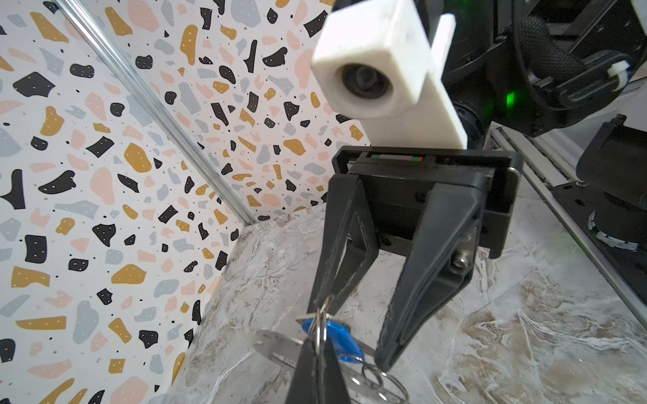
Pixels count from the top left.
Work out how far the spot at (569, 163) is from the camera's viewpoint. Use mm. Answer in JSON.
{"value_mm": 443}
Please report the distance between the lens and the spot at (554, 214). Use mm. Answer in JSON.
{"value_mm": 394}
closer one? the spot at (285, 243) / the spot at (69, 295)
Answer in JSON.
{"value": "spot at (69, 295)"}
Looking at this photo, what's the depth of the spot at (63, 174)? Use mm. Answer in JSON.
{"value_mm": 432}
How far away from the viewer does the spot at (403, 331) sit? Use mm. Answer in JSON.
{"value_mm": 107}
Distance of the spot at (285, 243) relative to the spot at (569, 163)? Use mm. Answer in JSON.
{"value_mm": 586}
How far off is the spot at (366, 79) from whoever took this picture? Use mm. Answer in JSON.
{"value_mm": 94}
